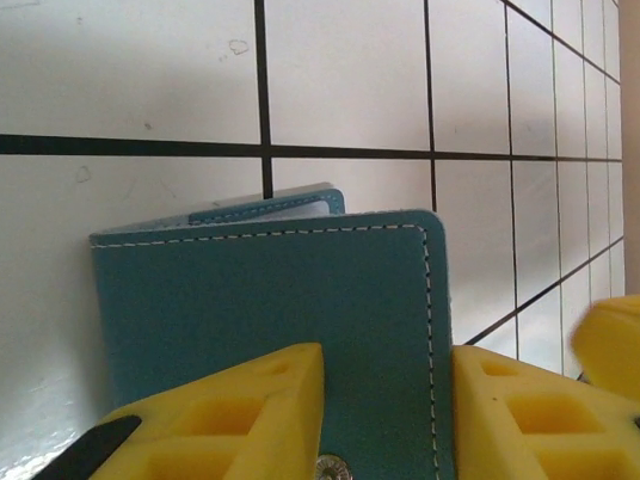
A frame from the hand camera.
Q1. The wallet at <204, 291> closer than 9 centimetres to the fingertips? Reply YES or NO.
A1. YES

